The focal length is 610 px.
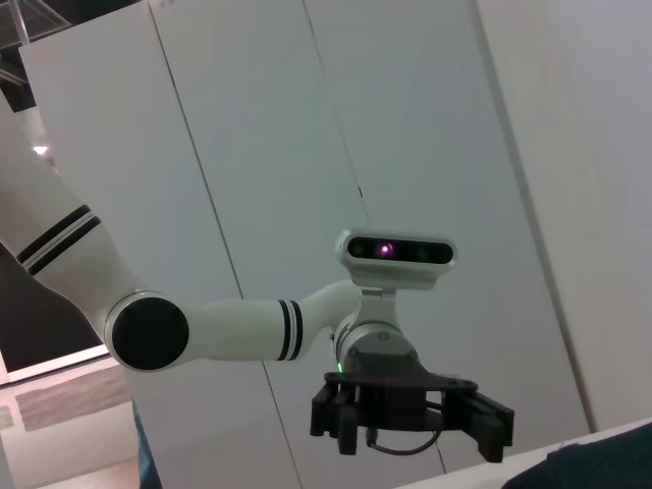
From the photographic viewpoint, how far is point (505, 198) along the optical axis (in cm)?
148.5

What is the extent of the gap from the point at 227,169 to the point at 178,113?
18.6 centimetres

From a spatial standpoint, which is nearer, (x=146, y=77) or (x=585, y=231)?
(x=585, y=231)

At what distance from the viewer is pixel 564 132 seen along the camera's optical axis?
43.78 inches

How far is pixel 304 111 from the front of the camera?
1546 millimetres

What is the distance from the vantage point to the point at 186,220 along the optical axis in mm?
1599

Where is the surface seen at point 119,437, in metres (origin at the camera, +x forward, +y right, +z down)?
(3.518, -1.205, 1.081)

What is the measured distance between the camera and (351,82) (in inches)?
60.04

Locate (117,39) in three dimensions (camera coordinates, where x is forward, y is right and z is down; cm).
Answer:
(156.3, -54.1, -52.1)

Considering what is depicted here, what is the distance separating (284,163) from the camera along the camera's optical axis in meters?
1.56

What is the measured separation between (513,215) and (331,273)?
46.9 centimetres

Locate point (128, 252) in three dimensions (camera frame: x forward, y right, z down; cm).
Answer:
(161.9, -53.3, 1.5)

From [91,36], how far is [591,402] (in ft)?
4.91

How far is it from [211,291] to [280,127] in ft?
1.51

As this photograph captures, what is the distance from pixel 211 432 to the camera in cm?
162.5

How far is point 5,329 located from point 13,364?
22.5 cm

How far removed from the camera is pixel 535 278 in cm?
147.1

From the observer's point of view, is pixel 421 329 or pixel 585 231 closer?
pixel 585 231

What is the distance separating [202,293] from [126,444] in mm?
2241

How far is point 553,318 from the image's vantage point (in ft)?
4.86

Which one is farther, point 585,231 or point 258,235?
point 258,235
